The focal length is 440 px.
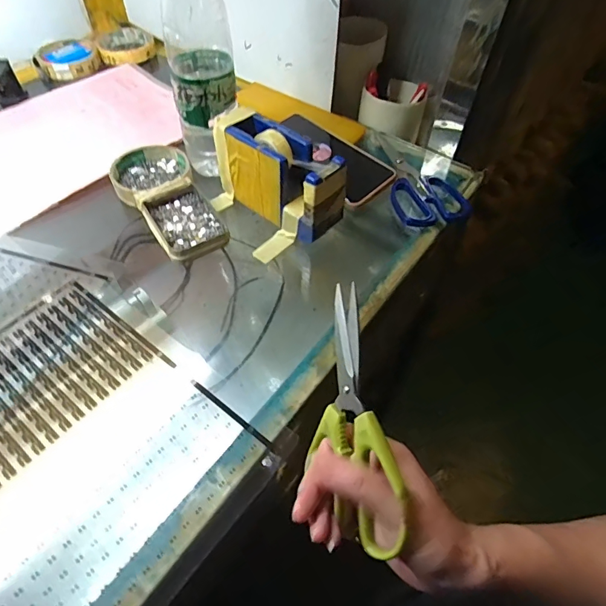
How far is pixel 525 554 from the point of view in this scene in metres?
0.279

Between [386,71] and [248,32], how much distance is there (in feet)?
0.645

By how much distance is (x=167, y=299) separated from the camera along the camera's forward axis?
609 mm

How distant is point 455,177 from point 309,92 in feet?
0.725

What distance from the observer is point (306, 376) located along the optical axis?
349 mm

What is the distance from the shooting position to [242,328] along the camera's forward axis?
579 millimetres

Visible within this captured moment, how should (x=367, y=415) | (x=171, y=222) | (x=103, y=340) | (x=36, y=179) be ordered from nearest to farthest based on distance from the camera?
1. (x=367, y=415)
2. (x=103, y=340)
3. (x=171, y=222)
4. (x=36, y=179)

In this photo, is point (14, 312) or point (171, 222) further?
point (171, 222)

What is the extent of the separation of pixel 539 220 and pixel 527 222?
2.26 inches

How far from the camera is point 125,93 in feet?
1.961

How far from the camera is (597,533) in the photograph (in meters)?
0.308

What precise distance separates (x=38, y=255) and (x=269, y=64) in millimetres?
385

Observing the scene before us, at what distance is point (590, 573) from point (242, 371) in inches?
14.53

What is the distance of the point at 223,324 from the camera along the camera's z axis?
0.579 m

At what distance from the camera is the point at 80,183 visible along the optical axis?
47.2cm

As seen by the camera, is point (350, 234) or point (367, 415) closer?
point (367, 415)

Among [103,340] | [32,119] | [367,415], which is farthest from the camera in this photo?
[32,119]

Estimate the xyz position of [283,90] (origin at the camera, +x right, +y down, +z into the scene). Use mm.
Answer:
(-27, -292, 596)

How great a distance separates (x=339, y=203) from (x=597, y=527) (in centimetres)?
32.4

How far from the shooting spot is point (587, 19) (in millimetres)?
629

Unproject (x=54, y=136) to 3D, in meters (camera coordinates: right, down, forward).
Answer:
(-0.310, -0.206, 0.539)

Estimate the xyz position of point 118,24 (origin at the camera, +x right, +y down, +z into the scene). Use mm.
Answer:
(-304, -458, 713)

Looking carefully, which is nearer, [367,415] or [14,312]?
[367,415]
